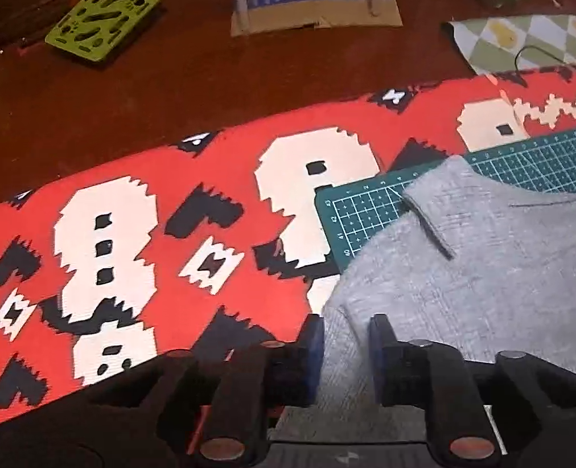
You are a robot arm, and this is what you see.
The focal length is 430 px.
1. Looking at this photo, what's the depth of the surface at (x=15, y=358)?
19.8 centimetres
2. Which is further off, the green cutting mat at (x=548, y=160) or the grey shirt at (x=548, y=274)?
The green cutting mat
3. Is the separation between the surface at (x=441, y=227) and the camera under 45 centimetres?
Yes
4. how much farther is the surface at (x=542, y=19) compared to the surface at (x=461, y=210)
81.5 centimetres
